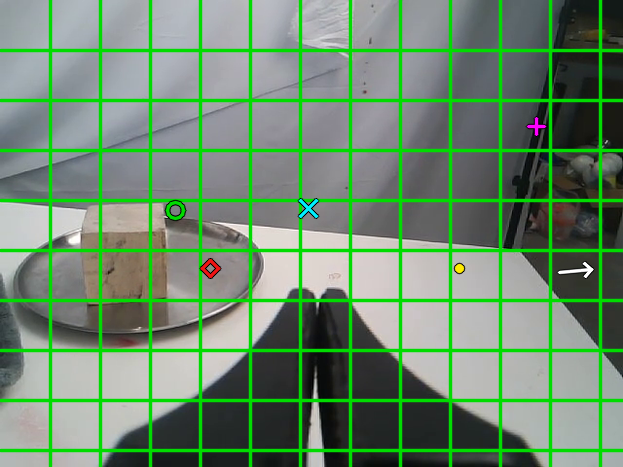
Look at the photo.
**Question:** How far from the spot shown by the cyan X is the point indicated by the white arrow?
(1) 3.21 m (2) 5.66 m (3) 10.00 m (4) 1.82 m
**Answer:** 4

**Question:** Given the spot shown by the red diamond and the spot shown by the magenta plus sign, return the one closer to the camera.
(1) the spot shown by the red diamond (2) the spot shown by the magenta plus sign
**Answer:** 1

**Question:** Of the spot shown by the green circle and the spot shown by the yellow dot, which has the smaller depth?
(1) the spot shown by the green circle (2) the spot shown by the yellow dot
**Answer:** 2

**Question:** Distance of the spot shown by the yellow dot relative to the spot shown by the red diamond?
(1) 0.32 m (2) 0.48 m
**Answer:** 1

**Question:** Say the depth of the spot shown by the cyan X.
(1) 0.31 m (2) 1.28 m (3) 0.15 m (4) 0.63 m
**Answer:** 2

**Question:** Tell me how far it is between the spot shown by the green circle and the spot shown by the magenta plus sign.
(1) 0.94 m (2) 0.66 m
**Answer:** 1

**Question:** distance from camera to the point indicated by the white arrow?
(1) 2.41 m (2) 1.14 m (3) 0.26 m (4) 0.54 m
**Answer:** 1

